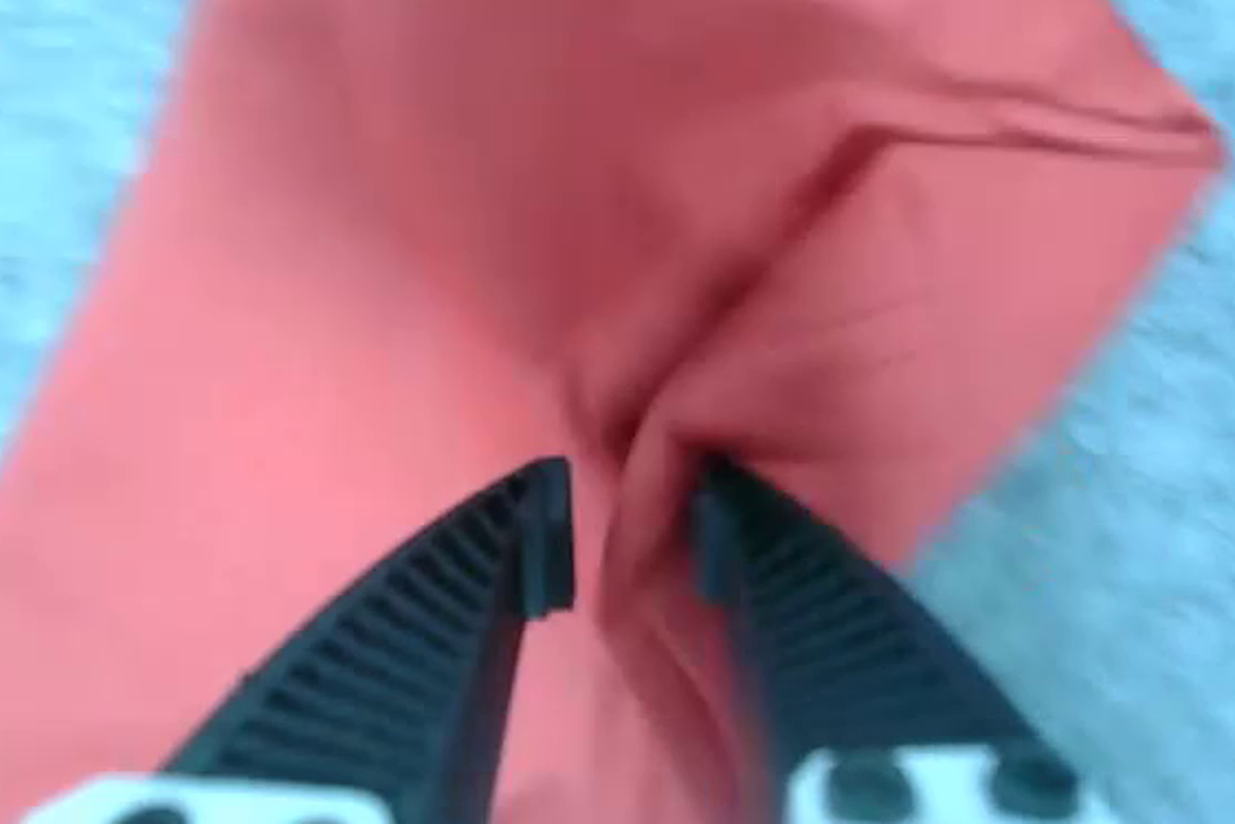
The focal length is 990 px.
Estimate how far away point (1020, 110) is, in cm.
13.5
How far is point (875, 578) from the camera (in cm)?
10.4
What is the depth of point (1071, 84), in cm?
13.4
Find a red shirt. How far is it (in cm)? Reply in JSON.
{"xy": [590, 115], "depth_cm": 14.5}
